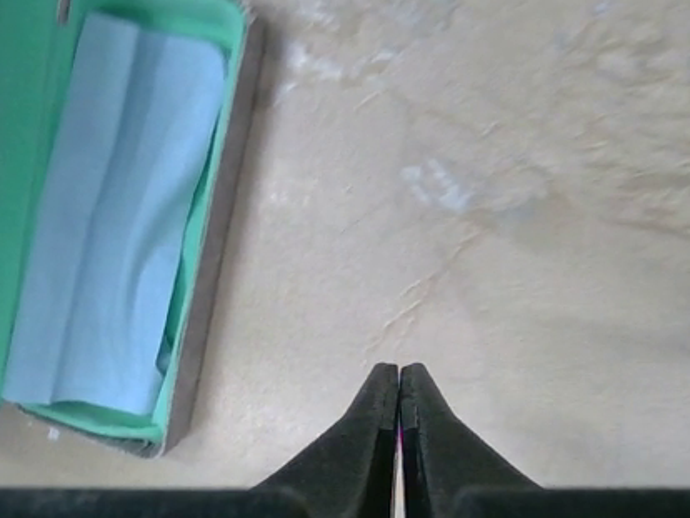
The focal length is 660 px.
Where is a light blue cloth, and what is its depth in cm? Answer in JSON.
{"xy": [144, 104], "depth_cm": 21.9}
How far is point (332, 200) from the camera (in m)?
0.224
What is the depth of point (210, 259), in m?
0.227
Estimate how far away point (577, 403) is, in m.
0.219
